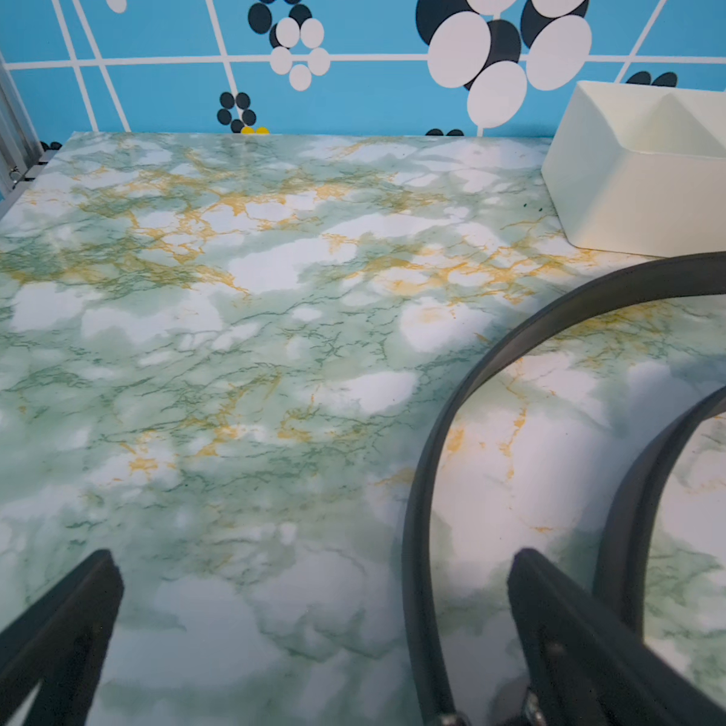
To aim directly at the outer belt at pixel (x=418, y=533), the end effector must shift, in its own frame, down.
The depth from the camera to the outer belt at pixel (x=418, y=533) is 0.15 meters.
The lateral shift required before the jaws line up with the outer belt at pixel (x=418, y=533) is 0.04 meters right.
